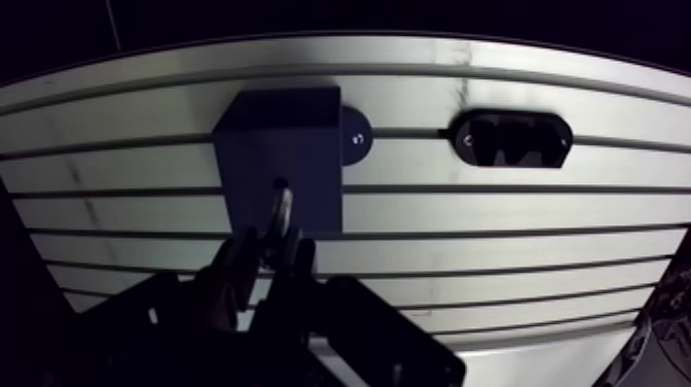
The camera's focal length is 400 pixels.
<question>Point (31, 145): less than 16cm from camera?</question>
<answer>nope</answer>
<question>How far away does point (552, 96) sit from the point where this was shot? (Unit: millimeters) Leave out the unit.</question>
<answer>267</answer>
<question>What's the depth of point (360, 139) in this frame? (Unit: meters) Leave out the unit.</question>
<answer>0.284</answer>
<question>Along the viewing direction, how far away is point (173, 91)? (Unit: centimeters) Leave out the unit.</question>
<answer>27.1</answer>
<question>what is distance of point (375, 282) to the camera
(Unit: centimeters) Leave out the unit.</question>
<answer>38.6</answer>
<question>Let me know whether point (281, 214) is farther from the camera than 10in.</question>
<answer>nope</answer>
